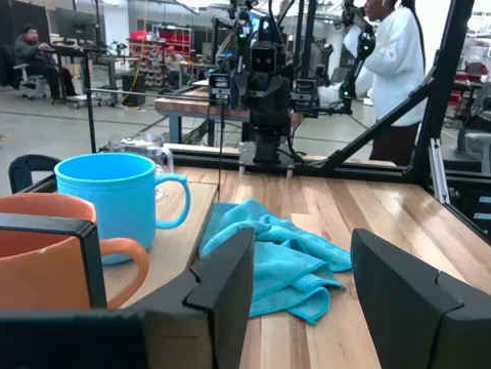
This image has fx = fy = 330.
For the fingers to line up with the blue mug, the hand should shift 15.8 cm to the left.
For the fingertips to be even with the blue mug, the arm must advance 18.1 cm.
